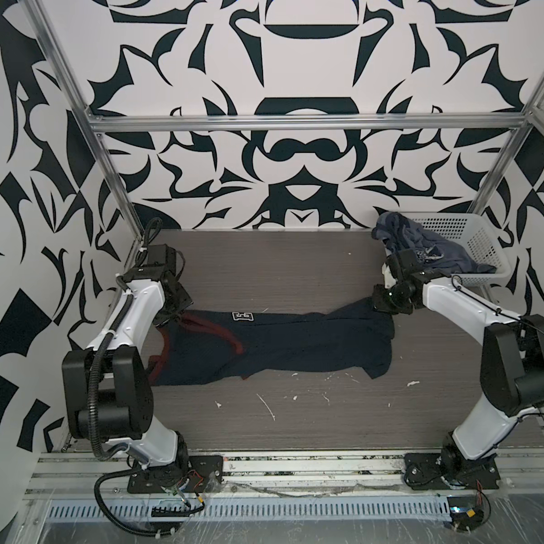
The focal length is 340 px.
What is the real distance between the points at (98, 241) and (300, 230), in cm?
66.5
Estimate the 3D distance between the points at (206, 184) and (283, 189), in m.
0.254
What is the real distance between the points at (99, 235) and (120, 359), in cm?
72.4
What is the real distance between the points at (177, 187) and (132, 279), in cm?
59.4
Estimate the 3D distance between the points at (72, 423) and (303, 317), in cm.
64.2
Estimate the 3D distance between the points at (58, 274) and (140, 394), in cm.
56.1
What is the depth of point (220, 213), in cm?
123.0
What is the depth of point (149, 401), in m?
0.509
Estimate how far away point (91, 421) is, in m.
0.388
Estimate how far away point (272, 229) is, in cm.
128.1
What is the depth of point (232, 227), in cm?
127.2
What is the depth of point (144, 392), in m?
0.492
